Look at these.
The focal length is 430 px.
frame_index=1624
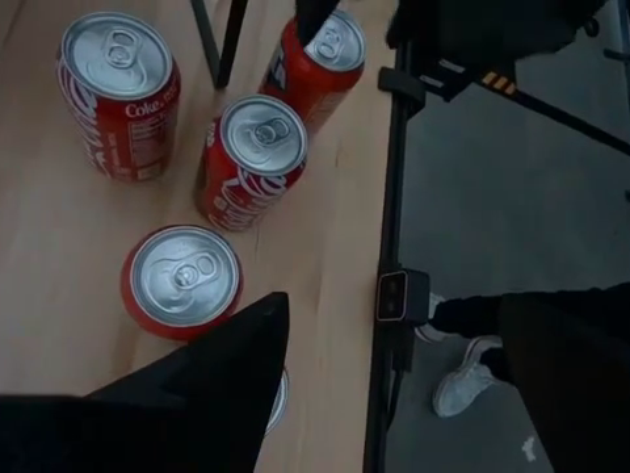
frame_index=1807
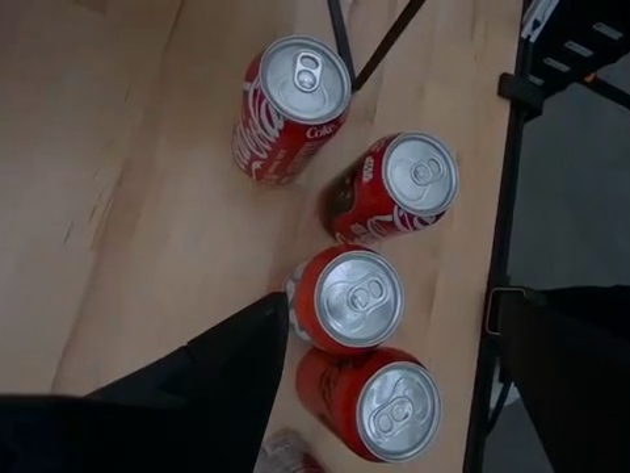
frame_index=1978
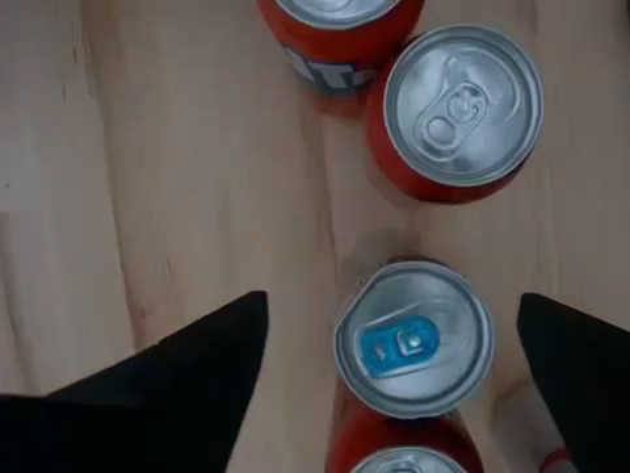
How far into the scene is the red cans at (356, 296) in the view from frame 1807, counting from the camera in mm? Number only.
238
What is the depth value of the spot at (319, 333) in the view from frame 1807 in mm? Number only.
235
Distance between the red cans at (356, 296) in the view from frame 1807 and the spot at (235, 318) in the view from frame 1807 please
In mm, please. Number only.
155
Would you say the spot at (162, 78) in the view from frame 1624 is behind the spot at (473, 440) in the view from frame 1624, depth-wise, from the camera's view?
No.
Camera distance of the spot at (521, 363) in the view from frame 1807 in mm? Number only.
89
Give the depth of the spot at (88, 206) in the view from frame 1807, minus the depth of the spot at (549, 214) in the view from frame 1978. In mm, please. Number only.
68
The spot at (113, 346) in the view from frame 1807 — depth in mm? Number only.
314
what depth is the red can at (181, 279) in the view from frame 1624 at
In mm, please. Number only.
233
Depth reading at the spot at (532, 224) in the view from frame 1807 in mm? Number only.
1462
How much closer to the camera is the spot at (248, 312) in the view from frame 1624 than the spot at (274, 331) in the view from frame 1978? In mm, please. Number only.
184
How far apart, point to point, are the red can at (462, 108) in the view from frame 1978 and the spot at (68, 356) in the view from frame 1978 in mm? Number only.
287
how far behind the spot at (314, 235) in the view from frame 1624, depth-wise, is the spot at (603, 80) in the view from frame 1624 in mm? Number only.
1688
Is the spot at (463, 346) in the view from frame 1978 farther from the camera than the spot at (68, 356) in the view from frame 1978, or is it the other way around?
spot at (68, 356) in the view from frame 1978
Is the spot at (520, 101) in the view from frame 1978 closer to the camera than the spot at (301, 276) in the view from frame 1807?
Yes.
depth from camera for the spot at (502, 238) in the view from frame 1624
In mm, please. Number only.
1579
